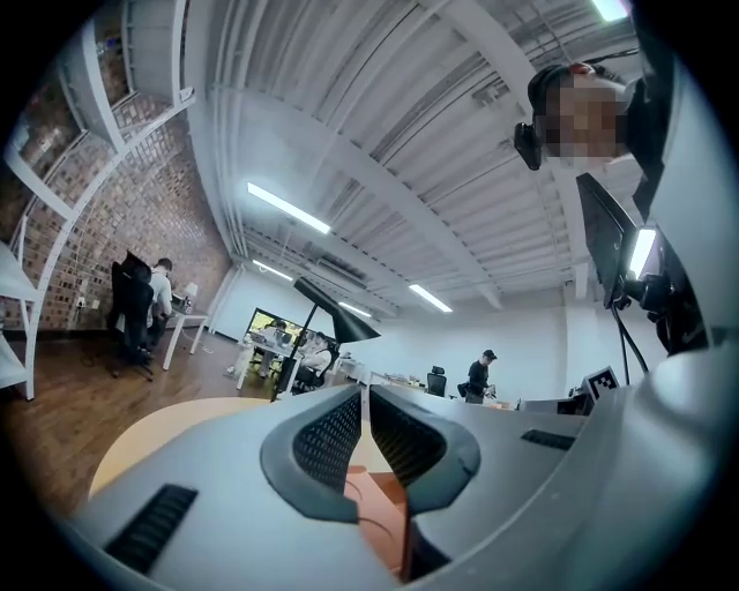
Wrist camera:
Operator: What is the depth value of pixel [344, 376]?
Robot: About 14.8 ft.
Operator: What is the depth value of pixel [307, 367]?
Robot: About 8.2 ft.
